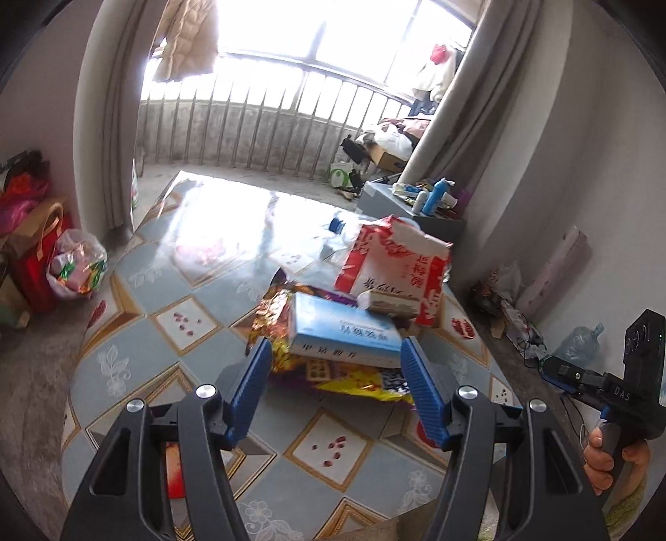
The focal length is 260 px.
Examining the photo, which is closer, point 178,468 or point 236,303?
point 178,468

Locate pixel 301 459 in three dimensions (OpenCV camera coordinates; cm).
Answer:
(-3.0, 16.9, 20.1)

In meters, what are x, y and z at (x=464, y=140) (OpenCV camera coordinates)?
(0.789, -0.847, 1.229)

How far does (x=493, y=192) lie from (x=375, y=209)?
762mm

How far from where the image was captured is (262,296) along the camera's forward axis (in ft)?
1.14

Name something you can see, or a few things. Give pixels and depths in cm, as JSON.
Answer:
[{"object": "blue box", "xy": [341, 332], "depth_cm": 26.4}, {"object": "trash pile mid-table", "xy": [137, 366], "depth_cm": 20.3}]

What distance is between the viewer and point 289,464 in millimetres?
193

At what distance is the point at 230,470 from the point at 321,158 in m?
2.38

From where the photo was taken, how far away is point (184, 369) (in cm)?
22.8

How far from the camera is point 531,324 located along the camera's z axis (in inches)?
55.57

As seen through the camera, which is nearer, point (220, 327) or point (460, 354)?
point (220, 327)

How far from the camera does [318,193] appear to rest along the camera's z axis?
2025mm

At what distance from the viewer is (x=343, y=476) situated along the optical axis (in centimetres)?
19.7

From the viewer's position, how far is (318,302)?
0.30 metres

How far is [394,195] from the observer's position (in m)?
1.19

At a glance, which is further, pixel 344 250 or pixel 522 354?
pixel 522 354

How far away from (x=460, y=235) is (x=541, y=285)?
66.1 cm

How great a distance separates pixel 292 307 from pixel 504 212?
142.7 cm
